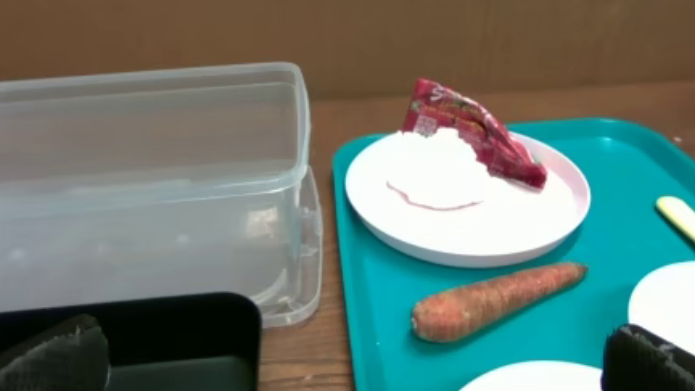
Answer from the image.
The vertical direction in the image that takes the gripper away from the teal tray located at (411, 370) is up.
Horizontal move in the image needed to bring the yellow spoon located at (671, 206) to the teal tray located at (411, 370): left.
The yellow spoon located at (671, 206) is the target; the vertical direction the teal tray located at (411, 370) needs to travel in the image is up.
